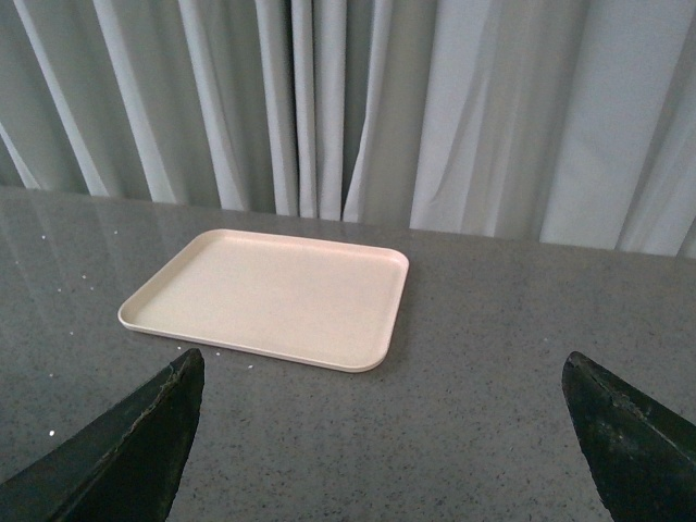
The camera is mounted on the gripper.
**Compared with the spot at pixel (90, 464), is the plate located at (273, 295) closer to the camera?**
no

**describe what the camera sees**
An empty pale pink tray sits on a dark speckled surface in front of a light grey curtain, with two black gripper fingers at the lower edges.

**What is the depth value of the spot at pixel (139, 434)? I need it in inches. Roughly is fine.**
around 3 in

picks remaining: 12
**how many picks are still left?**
There are 12 picks remaining.

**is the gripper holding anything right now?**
No, nothing between the fingers.

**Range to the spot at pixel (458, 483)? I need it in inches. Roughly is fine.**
around 13 in

